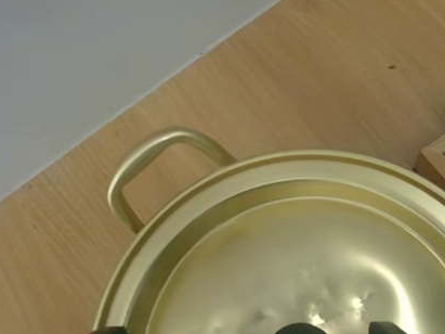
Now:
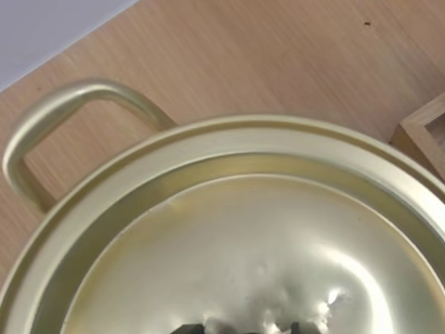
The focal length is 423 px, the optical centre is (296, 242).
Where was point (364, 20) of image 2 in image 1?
[388, 64]
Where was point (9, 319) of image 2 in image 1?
[108, 316]
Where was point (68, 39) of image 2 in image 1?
[141, 93]
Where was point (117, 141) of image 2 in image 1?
[180, 175]
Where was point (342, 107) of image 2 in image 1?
[372, 140]
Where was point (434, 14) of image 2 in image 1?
out of view
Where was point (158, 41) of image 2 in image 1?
[214, 91]
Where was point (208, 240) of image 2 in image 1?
[262, 251]
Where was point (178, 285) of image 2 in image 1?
[238, 288]
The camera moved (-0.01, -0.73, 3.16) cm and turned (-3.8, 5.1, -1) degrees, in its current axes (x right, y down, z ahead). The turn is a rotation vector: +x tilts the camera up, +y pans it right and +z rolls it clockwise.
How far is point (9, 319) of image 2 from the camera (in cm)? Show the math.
Match in image 1: (108, 316)
Lens distortion: too large to triangulate
Estimated depth ≈ 13.5 cm
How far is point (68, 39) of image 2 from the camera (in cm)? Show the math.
Match in image 1: (141, 93)
Lens distortion: small
With the camera's turn undone = (141, 93) rotated by (3.8, -5.1, 1) degrees = (95, 51)
Disparity in x = 95 - 68 = 27 px
Pixels from centre = 95 - 296 = -201 px
Depth = (focal length * move right - pixels from centre * move ahead) / disparity = (423 * (-0.01) - (-201) * 3.16) / 27 = (-4.23 - (-635.16)) / 27 = 630.93 / 27 = 23.4 cm
